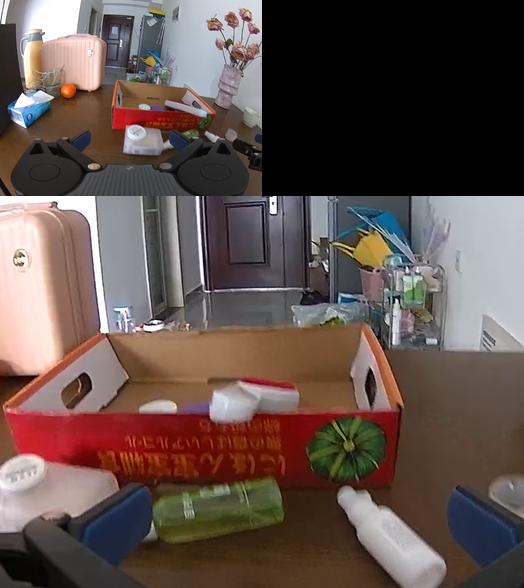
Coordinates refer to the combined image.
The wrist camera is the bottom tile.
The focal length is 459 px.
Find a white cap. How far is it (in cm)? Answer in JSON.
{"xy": [22, 471], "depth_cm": 27.6}
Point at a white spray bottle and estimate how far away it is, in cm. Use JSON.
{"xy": [392, 542], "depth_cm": 25.7}
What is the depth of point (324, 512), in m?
0.325
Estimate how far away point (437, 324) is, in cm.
207.5
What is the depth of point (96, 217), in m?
2.533
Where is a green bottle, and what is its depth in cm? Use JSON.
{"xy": [216, 509], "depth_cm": 28.9}
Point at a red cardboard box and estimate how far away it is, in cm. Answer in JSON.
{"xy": [201, 447], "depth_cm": 33.5}
